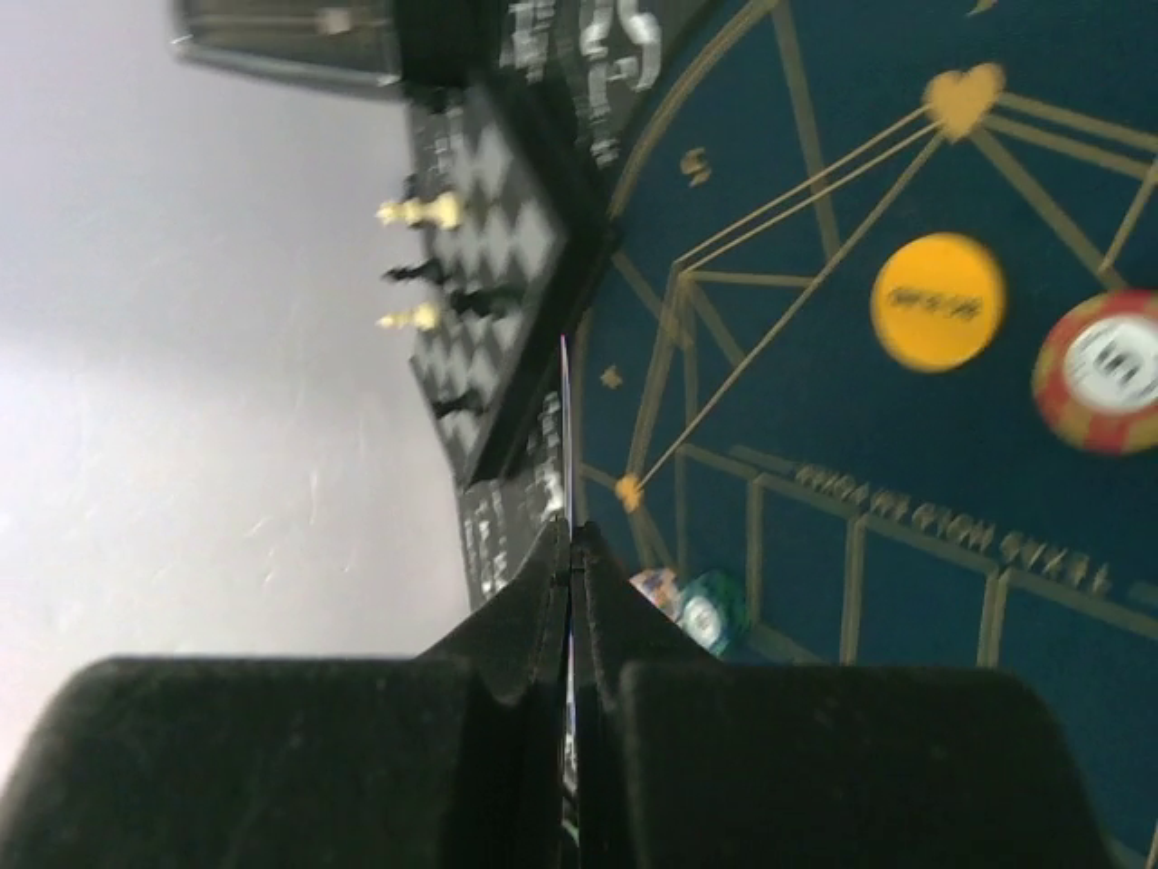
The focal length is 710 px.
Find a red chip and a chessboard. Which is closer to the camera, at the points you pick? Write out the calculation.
Red chip: pixel (1095, 372), depth ≈ 20.0 cm
Chessboard: pixel (536, 234), depth ≈ 42.7 cm
Compare the depths: 20.0 < 42.7
Answer: red chip
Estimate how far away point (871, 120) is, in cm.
26.4
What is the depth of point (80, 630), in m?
0.687
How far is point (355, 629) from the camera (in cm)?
83.7
